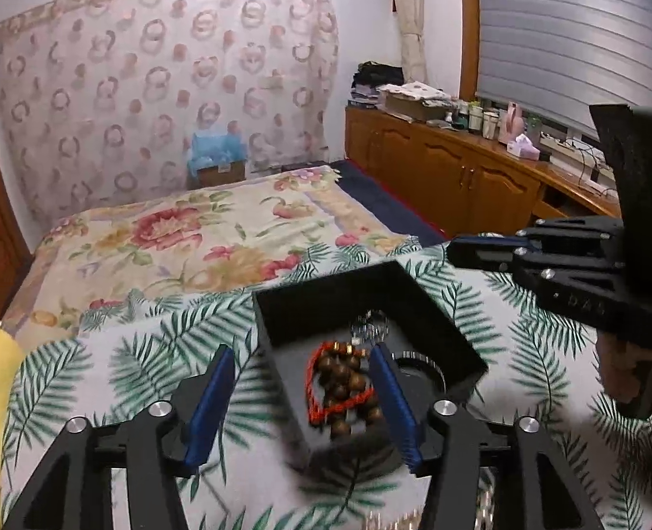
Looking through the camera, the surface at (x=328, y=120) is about 2.061 meters away.
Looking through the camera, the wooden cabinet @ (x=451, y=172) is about 1.431 meters away.
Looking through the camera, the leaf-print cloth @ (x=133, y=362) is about 0.218 meters away.
